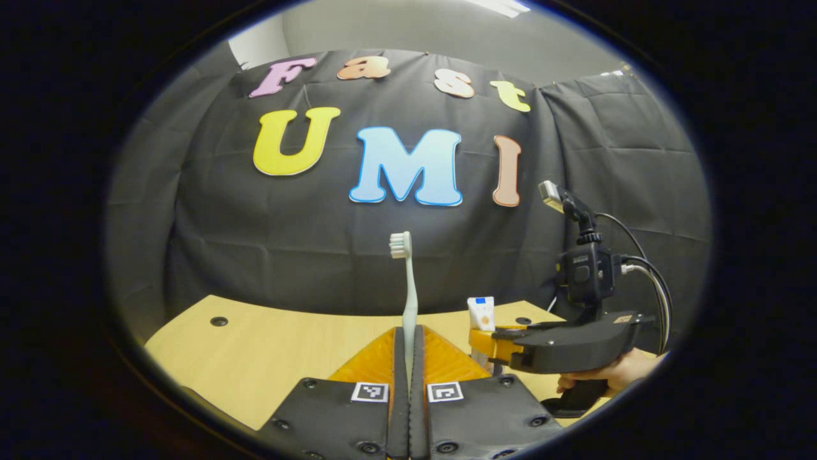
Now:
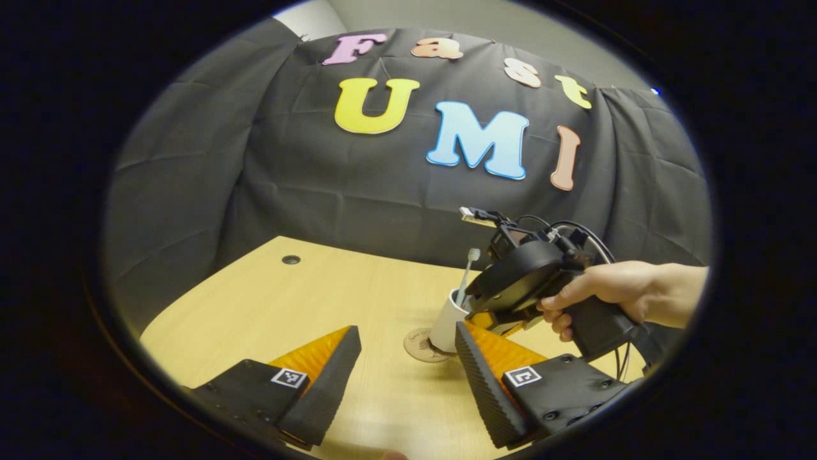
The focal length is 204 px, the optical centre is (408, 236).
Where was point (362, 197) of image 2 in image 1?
[285, 248]
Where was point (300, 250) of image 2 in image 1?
[227, 311]
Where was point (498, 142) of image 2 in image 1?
[427, 166]
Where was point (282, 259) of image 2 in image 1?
[210, 321]
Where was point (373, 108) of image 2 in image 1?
[290, 145]
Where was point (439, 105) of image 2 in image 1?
[361, 132]
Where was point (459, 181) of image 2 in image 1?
[388, 219]
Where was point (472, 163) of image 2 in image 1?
[400, 196]
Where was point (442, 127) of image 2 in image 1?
[364, 158]
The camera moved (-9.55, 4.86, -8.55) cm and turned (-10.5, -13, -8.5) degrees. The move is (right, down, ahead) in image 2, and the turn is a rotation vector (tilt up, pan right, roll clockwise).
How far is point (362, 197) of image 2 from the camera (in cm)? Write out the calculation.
Same point in image 1: (285, 248)
Lens distortion: too large to triangulate
Estimated depth ≈ 79.8 cm
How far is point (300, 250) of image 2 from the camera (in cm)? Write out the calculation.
Same point in image 1: (227, 311)
Lens distortion: too large to triangulate
Estimated depth ≈ 68.3 cm
